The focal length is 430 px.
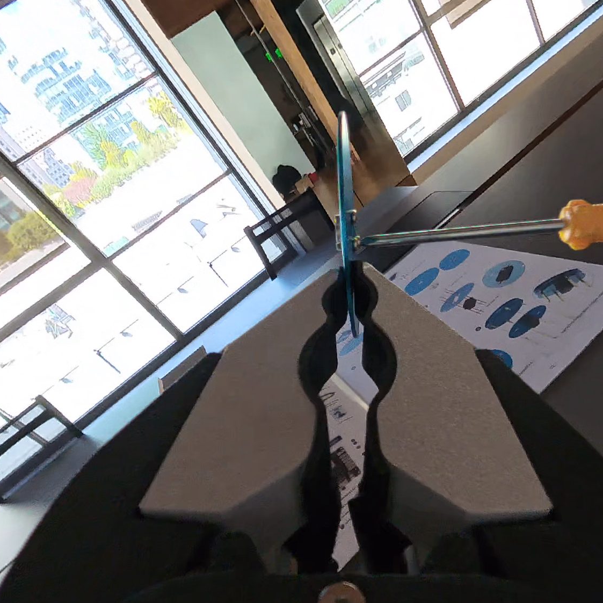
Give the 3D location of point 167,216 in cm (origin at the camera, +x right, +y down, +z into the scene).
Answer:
(-98.7, -65.0, 348.0)

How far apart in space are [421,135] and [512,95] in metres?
0.91

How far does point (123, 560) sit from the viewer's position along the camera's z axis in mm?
62

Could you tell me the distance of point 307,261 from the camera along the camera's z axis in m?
2.12

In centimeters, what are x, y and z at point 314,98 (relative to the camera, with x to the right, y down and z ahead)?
(11.1, -135.9, 292.8)

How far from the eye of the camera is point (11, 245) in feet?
10.47

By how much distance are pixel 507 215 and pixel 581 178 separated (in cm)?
8.3

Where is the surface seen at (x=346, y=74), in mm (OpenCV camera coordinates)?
(333, -1575, 3012)

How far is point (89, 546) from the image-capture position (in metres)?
0.06

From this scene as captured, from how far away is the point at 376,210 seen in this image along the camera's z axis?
2.08 m

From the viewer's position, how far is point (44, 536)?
0.218ft

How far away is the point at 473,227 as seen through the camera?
16.4 cm

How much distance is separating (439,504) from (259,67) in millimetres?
3275

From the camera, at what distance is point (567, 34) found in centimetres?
415.4

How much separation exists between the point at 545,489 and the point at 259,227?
2.35 m

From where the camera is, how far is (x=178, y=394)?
0.09m
